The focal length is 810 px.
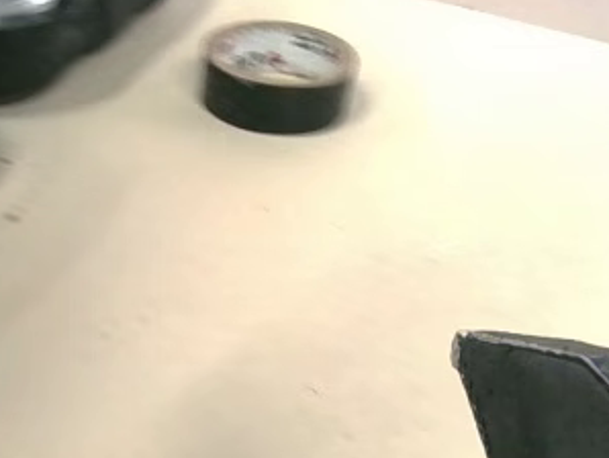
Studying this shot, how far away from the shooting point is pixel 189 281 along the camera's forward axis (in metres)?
0.20

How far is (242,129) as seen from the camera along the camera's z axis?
26.1 centimetres

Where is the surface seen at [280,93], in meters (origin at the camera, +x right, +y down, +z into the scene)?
(-0.008, -0.042, 0.259)

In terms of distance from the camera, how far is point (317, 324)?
0.630 ft

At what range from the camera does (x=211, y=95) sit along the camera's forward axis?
0.874ft

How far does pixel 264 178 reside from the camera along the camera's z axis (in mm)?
241

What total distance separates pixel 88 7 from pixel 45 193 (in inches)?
3.52

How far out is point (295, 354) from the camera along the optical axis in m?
0.18

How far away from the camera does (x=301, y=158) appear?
25.2 centimetres

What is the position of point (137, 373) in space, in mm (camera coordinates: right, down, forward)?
(-36, 31, 169)

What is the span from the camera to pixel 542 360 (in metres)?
0.09

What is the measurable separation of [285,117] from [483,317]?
9.4 centimetres

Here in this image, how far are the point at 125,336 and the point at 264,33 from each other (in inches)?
5.90

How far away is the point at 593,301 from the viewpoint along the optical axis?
215 mm

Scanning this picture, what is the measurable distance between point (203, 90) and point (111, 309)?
0.11 meters

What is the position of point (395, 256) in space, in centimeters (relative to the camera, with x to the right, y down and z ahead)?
(2.3, 0.7, 21.9)

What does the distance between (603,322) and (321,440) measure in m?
0.08

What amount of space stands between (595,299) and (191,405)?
0.360 ft
